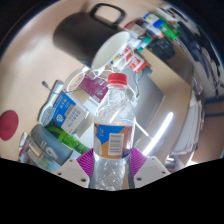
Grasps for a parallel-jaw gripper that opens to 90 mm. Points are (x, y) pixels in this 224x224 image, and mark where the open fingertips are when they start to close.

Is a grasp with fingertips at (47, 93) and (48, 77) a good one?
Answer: No

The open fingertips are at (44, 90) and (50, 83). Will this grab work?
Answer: Yes

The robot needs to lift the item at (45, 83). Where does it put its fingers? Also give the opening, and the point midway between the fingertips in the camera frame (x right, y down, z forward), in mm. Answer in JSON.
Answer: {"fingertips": [[40, 93], [53, 80]], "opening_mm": 50, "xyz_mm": [-168, -64, 169]}

